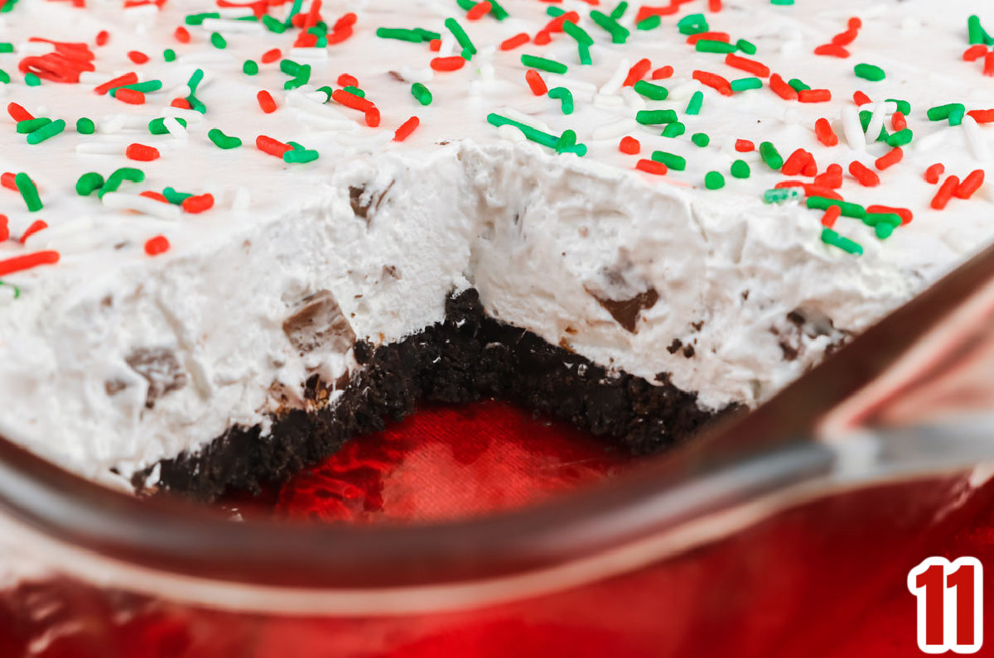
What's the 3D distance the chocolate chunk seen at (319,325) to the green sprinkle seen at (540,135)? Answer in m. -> Around 0.035 m.
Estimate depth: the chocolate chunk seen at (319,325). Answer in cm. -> About 19.1 cm.
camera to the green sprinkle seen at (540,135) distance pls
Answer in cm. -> About 19.3 cm.
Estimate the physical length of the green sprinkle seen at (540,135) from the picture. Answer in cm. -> That's around 1.3 cm.
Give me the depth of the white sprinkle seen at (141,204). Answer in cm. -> Looks like 17.7 cm.
